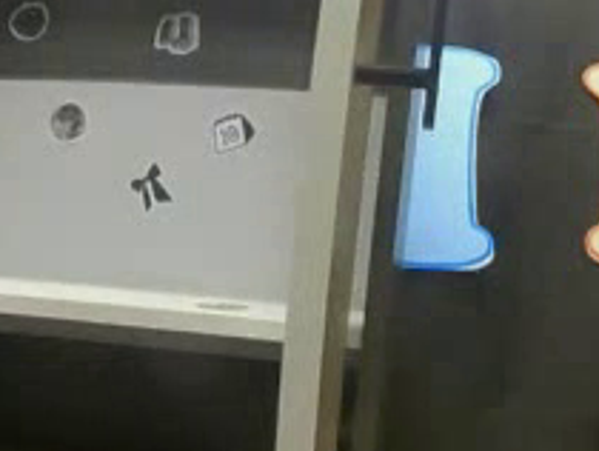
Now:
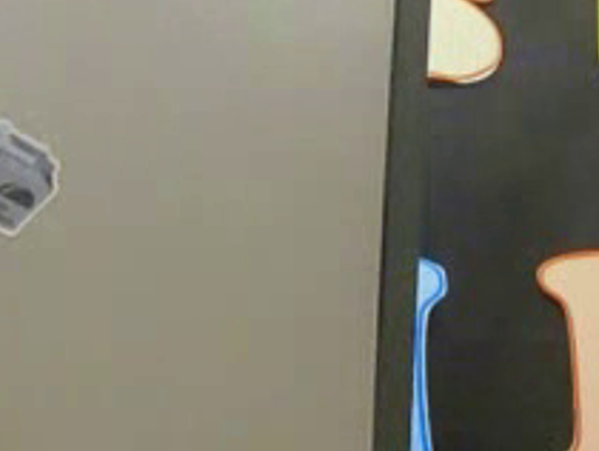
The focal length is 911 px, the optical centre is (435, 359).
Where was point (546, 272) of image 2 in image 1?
[590, 74]
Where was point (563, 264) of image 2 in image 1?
out of view
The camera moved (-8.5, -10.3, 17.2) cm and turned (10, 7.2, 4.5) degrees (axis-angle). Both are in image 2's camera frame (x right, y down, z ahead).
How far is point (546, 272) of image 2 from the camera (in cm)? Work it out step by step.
In image 1: (590, 74)
Lens distortion: too large to triangulate
Estimated depth: about 94.4 cm
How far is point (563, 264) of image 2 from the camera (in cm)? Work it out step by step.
In image 1: out of view, so can't triangulate
Estimated depth: about 95.1 cm
